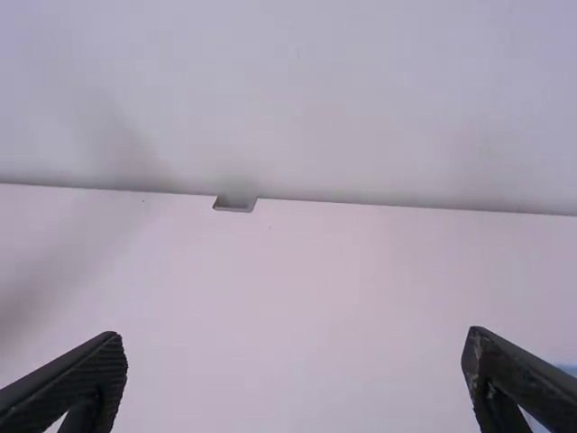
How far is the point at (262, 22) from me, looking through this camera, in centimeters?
38.2 centimeters
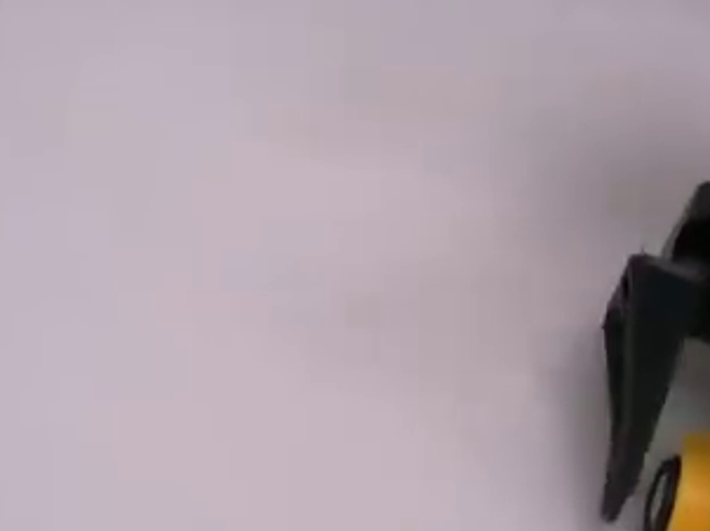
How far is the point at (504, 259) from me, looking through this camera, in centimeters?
35.5 centimeters
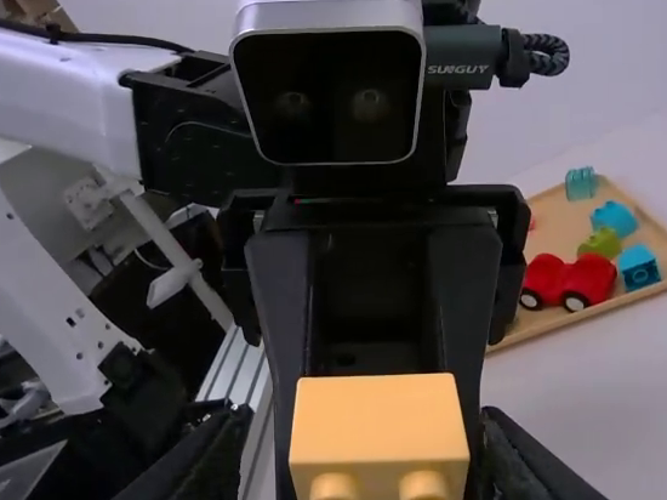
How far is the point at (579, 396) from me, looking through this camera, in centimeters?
37.9 centimeters
